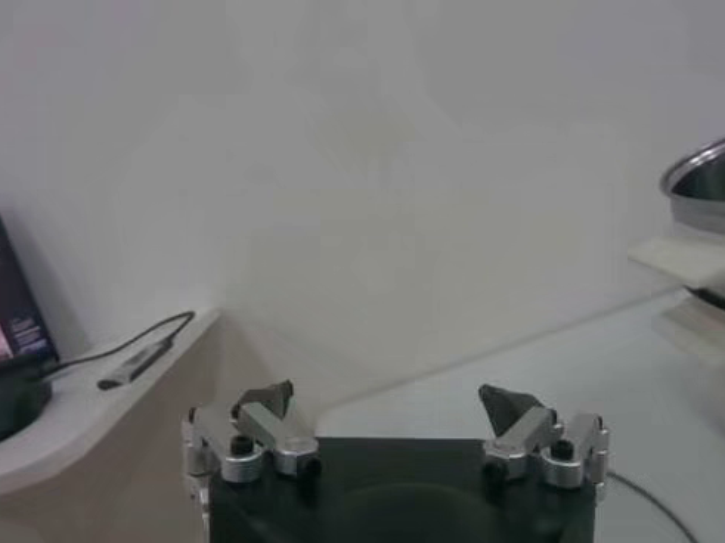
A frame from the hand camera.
Could you estimate how far the surface at (384, 291) is from the camera? Report lengths in inches. No need to be exact. Tell me briefly. That's 26 inches.
Could you estimate how far the surface at (139, 160) is from the camera? Report lengths in inches. No need to be exact. Tell me briefly. That's 25 inches.
Could you estimate how far the surface at (669, 502) is from the camera? Report lengths in inches. No need to be exact. Tell me briefly. That's 14 inches.
Could you estimate how far the surface at (648, 295) is from the camera? Report lengths in inches. No need to be exact. Tell me briefly. That's 25 inches.
Could you estimate how far the surface at (247, 217) is from the camera? Report lengths in inches. No need to be exact. Tell me briefly. That's 26 inches.
Could you estimate how far the surface at (53, 344) is from the camera? Report lengths in inches. No need to be exact. Tell me briefly. That's 27 inches.
From the viewpoint of this shot, is the surface at (514, 189) under 50 inches away? Reply YES or NO. YES.
distance from the surface at (514, 189) to the surface at (247, 217)? Report lengths in inches. No need to be exact. Tell me briefly. Straight line: 14 inches.
